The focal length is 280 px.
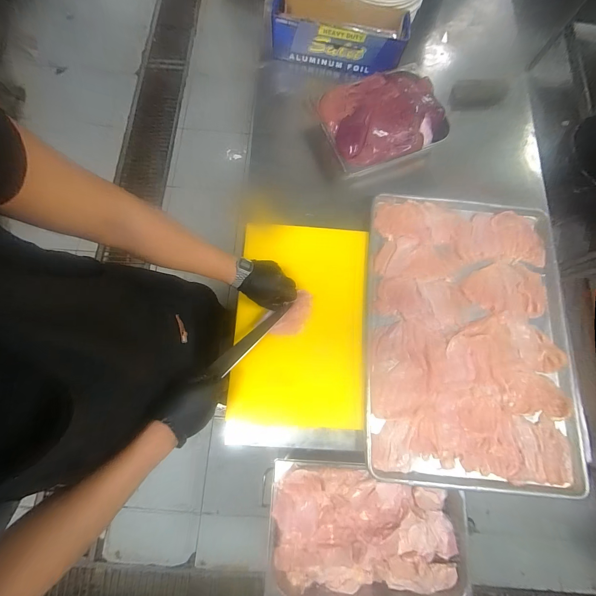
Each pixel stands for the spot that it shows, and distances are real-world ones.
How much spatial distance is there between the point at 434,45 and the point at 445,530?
1485 millimetres

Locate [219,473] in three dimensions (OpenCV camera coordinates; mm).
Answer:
(-349, 774, 1239)

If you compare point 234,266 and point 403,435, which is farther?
point 403,435

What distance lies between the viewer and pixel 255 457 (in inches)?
49.13

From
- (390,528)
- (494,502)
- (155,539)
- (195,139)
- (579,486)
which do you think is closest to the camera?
(579,486)

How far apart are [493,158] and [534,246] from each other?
26.8 centimetres

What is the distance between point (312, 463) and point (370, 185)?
2.560 feet

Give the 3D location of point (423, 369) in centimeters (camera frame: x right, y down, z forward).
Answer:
(28.0, 15.9, 64.2)

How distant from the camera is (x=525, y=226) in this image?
29.72 inches

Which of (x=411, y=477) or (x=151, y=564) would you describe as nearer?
(x=411, y=477)

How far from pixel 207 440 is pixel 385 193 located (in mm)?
1239

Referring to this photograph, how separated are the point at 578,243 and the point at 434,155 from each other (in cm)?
135.2

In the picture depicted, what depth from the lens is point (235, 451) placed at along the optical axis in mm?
1253

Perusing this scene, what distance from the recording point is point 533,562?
1.290 m

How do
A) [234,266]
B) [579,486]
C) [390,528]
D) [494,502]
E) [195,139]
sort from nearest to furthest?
[234,266] → [579,486] → [390,528] → [494,502] → [195,139]

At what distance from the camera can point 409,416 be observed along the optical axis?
60.8cm

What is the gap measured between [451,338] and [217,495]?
1224 mm

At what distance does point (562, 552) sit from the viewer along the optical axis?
128.2 centimetres

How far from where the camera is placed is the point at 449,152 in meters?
0.800

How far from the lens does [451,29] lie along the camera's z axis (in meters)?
0.947

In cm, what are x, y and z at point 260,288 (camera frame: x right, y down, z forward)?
(-7.6, -2.0, 57.0)

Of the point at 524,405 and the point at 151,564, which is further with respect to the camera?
the point at 151,564

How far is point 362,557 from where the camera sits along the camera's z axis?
2.525ft
